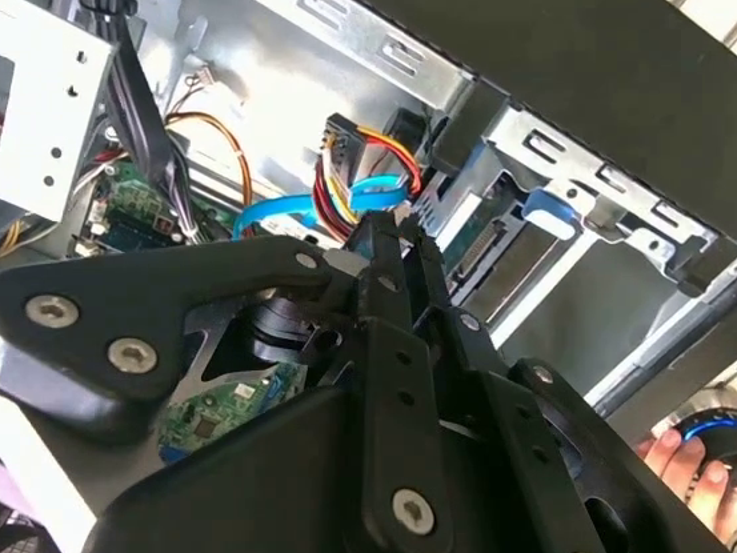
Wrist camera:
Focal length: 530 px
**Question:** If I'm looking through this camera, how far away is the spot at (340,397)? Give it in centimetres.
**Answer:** 8.5 cm

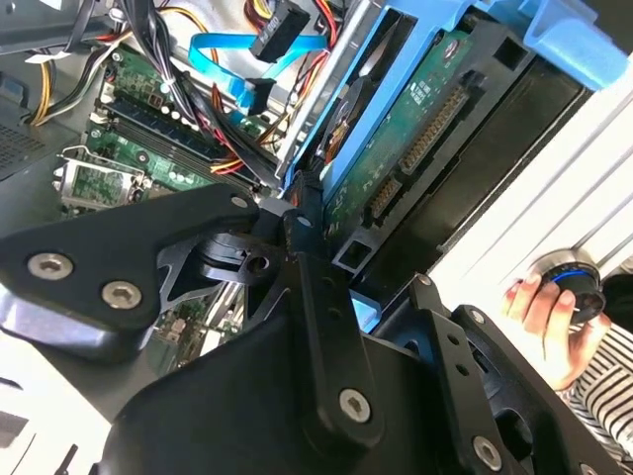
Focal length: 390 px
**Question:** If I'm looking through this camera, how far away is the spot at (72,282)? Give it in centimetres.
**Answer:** 6.4 cm

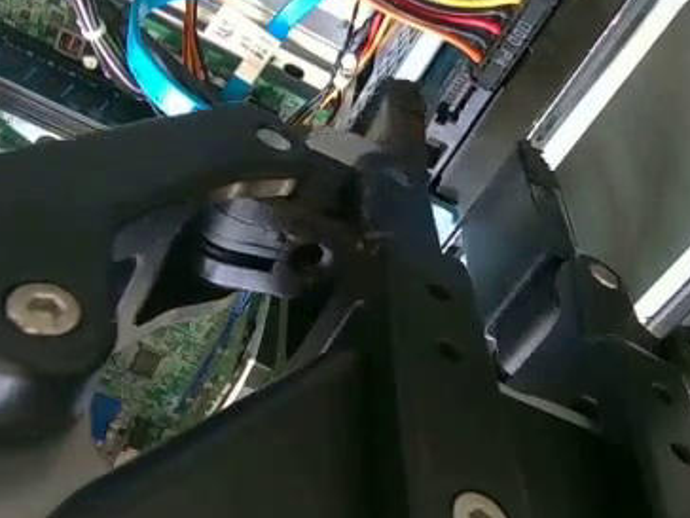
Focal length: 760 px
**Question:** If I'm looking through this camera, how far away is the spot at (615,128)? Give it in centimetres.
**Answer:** 28.4 cm

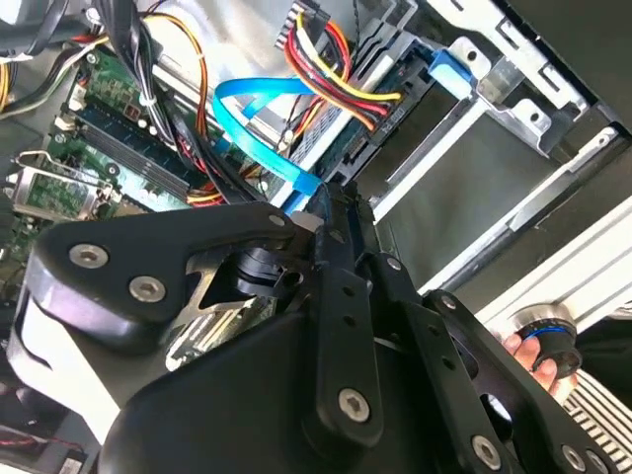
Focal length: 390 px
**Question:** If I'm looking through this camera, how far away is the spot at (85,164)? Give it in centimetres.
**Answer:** 31.6 cm

